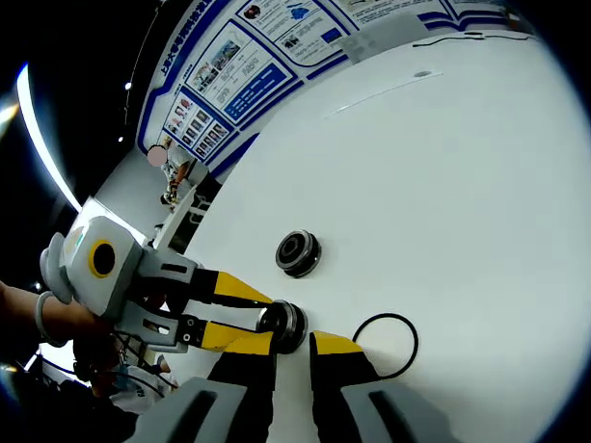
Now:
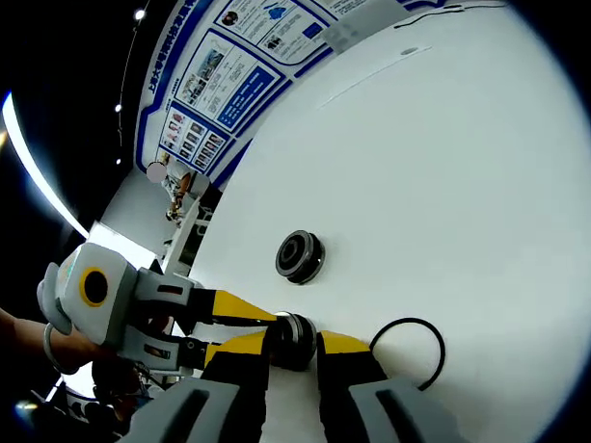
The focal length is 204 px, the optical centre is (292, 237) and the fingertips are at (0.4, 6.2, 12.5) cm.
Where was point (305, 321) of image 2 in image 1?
[299, 310]
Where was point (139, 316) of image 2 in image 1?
[139, 292]
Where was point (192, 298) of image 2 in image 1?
[194, 277]
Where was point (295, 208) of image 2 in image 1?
[296, 209]
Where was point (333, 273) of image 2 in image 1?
[327, 269]
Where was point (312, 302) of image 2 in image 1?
[307, 294]
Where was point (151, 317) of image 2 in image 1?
[147, 295]
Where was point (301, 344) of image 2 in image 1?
[293, 330]
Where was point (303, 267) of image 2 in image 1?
[301, 262]
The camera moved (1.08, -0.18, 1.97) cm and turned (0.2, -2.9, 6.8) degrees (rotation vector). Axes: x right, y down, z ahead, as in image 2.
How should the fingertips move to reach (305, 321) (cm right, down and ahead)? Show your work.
Same point in image 1: (299, 310)
Lens distortion: small
Corrected for the turn = (299, 310) rotated by (-0.2, 2.9, -6.8) degrees = (318, 309)
Shift in x = 318 - 305 = 13 px
Pixels from centre = 318 - 292 = 26 px
Depth = (focal length · move right - pixels from centre · move ahead) / shift = (204 · 1.08 - 26 · 1.97) / 13 = (220.32 - 51.22) / 13 = 169.1 / 13 = 13.0 cm
Right of the camera ≈ 0.8 cm
Down from the camera ≈ 5.7 cm
Offset = (right, down, depth) - fingertips = (0.8, 5.7, 13.0) - (0.4, 6.2, 12.5) = (0.4, -0.5, 0.5) cm
Would the fingertips close on that exact spot? yes
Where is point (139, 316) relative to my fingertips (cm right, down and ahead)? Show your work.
Same point in image 1: (139, 292)
Lens distortion: too large to triangulate
Estimated depth ≈ 13.2 cm
Right of the camera ≈ -13.5 cm
Down from the camera ≈ 7.0 cm
Offset = (right, down, depth) - fingertips = (-13.5, 7.0, 13.2) - (0.4, 6.2, 12.5) = (-13.9, 0.8, 0.7) cm
Would the fingertips close on that exact spot? no
